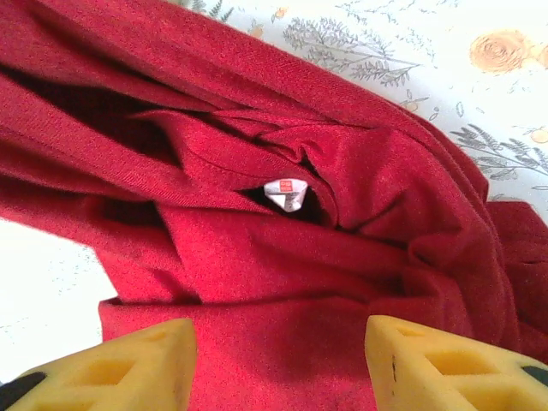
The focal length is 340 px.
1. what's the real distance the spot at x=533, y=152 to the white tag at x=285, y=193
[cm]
Roughly 18.4 cm.
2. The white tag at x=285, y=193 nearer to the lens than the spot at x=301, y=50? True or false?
true
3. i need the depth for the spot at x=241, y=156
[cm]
Its depth is about 15.7 cm.
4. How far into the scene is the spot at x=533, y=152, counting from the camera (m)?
It's about 0.229 m away.
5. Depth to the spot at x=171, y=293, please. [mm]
175 mm, roughly.
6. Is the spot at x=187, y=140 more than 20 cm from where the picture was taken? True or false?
false
